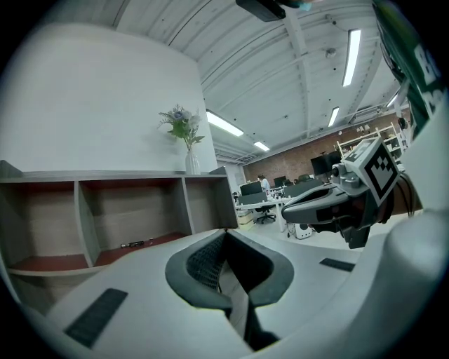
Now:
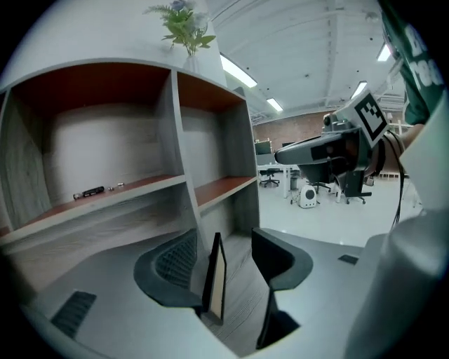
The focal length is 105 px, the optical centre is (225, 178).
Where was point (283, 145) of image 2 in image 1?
[275, 183]
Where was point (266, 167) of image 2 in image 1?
[260, 204]
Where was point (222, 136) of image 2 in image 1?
[212, 197]
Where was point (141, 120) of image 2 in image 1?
[163, 197]
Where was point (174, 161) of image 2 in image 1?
[185, 226]
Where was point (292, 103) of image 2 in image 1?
[277, 141]
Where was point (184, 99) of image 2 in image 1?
[188, 184]
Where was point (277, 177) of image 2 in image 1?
[273, 212]
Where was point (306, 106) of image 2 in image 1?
[290, 142]
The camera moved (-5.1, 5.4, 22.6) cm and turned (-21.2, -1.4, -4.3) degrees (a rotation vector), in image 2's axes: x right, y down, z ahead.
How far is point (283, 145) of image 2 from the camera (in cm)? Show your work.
In image 1: (275, 183)
Lens distortion: too large to triangulate
Depth ≈ 497.9 cm
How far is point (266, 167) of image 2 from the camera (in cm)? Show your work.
In image 1: (260, 204)
Lens distortion: small
With the camera's turn undone = (260, 204) rotated by (21.2, 1.4, 4.3) degrees = (261, 167)
Shift in x = 261 − 266 = -5 px, too small to triangulate
Depth ≈ 260.5 cm
